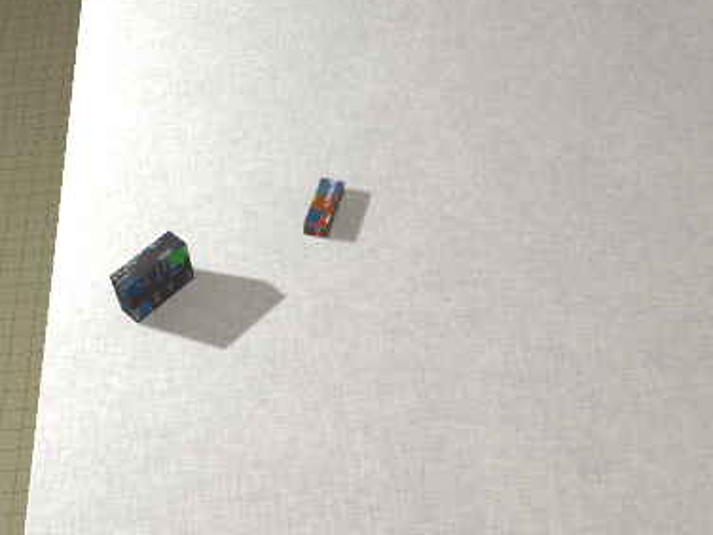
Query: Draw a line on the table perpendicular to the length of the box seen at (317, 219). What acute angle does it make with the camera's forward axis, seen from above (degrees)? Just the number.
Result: 75
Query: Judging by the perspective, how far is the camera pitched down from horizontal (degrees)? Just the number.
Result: 52
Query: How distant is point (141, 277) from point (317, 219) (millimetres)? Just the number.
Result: 144
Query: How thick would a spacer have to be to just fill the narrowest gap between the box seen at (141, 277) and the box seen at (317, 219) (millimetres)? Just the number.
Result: 89
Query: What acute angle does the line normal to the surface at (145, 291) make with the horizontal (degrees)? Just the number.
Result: 0
